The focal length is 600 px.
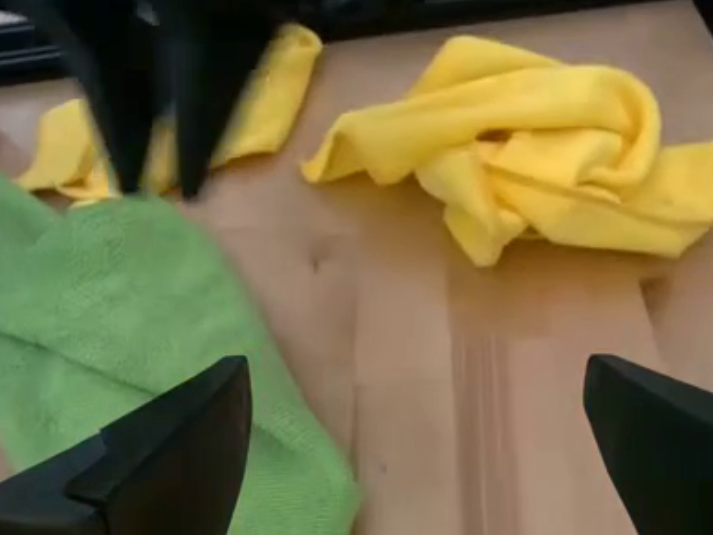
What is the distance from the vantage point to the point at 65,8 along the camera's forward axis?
0.21 m

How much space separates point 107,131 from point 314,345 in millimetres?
139

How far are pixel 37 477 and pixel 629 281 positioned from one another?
287mm

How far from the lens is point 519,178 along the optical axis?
280mm

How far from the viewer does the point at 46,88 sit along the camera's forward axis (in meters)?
0.50

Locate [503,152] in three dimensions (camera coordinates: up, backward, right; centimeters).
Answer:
(5.6, -29.5, 7.3)

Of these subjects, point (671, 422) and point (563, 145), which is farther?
point (563, 145)

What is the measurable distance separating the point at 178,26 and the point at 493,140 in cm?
17.5

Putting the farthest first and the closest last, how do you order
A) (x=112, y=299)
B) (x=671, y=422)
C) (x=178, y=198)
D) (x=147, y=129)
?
1. (x=178, y=198)
2. (x=112, y=299)
3. (x=147, y=129)
4. (x=671, y=422)

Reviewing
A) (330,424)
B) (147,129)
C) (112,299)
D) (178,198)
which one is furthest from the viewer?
(178,198)

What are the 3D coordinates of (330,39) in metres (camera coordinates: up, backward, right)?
(0.180, -0.474, -0.020)

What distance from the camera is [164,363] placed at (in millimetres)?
287

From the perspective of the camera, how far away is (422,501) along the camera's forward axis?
0.805ft

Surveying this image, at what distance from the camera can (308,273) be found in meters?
0.33

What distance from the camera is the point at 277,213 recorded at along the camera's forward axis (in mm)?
365

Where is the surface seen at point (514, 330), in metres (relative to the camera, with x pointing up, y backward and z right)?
(-0.031, -0.287, 0.077)

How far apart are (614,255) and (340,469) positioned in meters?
0.18

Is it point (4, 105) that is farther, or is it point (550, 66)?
point (4, 105)

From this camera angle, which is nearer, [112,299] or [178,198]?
[112,299]

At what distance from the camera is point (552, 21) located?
1.454 feet

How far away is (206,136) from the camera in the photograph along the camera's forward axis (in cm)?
21.6

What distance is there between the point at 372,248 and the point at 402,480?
0.13m

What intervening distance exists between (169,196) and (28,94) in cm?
21.5
